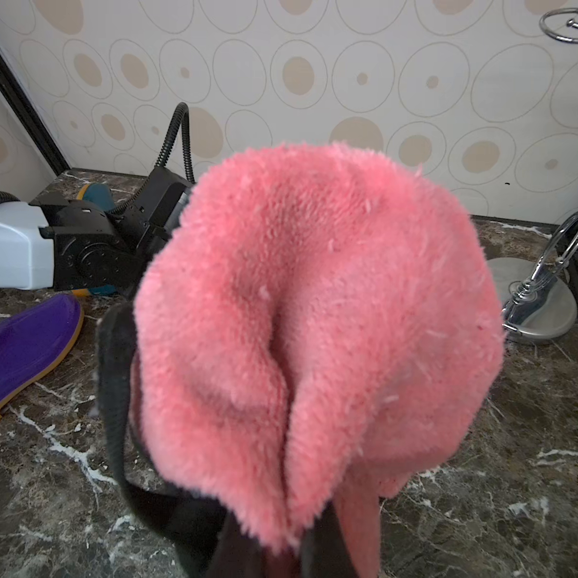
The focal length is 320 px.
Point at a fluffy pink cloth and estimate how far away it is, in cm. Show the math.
Location: (320, 323)
Edges: (220, 500), (410, 172)
Size in the image = √((410 − 220)² + (500 − 172)²) = 379 px
Real size ≈ 8.1 cm
Depth = focal length × real size / size in the image = 320 × 8.1 / 379 = 6.8 cm
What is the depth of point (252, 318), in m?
0.072
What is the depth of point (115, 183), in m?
0.792
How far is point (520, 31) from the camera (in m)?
0.446
